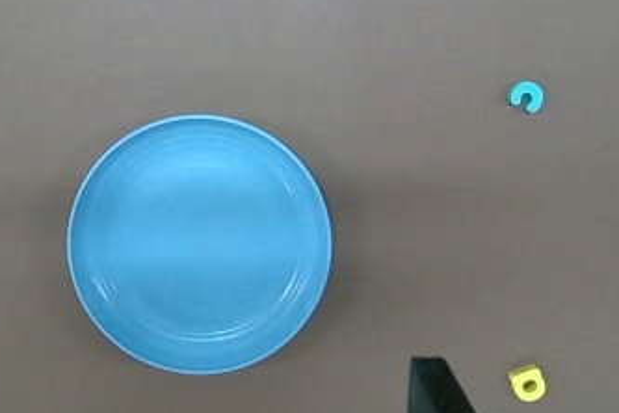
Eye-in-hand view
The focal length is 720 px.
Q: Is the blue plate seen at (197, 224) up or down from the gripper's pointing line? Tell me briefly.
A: It's down in the gripper's frame.
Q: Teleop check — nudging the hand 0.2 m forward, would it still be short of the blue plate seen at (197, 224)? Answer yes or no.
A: yes
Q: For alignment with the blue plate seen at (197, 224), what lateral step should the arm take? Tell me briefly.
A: 0.026 m left or so.
